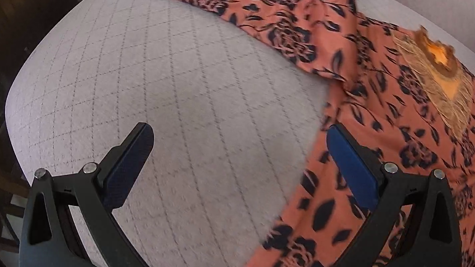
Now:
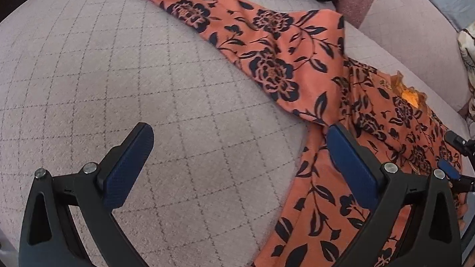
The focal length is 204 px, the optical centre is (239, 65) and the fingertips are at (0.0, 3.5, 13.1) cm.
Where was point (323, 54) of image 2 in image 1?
[335, 15]
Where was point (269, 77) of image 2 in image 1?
[287, 44]
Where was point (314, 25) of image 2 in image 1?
out of view
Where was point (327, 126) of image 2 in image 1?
[346, 81]
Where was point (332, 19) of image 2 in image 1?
out of view
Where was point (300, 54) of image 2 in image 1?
[314, 19]
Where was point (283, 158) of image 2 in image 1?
[307, 115]
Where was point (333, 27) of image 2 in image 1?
out of view
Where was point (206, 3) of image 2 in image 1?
out of view
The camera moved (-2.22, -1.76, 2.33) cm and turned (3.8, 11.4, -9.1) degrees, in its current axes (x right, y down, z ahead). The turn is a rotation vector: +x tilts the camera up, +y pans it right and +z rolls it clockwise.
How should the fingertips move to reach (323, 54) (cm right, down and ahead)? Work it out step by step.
Same point in image 1: (335, 15)
Lens distortion: too large to triangulate
Depth: about 23.2 cm
Right of the camera: about 10.2 cm
Down from the camera: about -1.4 cm
Offset = (right, down, depth) - fingertips = (10.2, -1.4, 23.2) - (0.0, 3.5, 13.1) = (10.2, -4.9, 10.1) cm
If I closed now, would that point be between the fingertips? no
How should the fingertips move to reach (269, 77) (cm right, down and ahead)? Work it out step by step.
Same point in image 1: (287, 44)
Lens distortion: too large to triangulate
Depth: about 22.5 cm
Right of the camera = (x - centre x) * depth / focal length = (269 - 239) * 22.5 / 204 = 3.3 cm
Down from the camera = (y - centre y) * depth / focal length = (77 - 65) * 22.5 / 204 = 1.3 cm
Offset = (right, down, depth) - fingertips = (3.3, 1.3, 22.5) - (0.0, 3.5, 13.1) = (3.3, -2.2, 9.4) cm
If I closed now, would that point be between the fingertips? no
